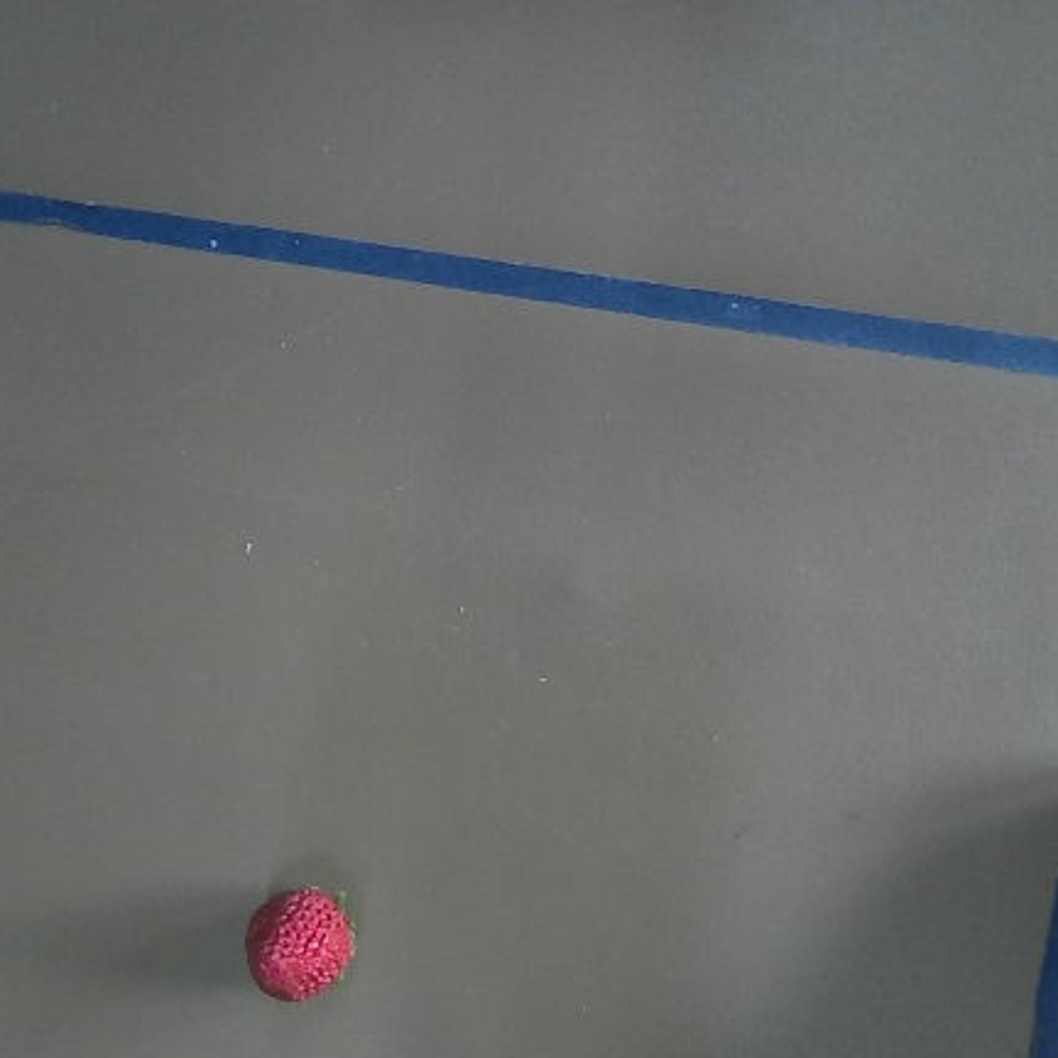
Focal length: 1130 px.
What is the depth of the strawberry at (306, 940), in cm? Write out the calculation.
True size ≈ 3.0 cm
Endpoints: (251, 968), (347, 920)
Size in pixels = √((347 − 251)² + (968 − 920)²) = 107 px
Depth = focal length × true size ÷ size in pixels = 1130 × 3.0 ÷ 107 = 31.7 cm
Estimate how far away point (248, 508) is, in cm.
35.5
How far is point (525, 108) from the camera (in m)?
0.34
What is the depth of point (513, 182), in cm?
34.3
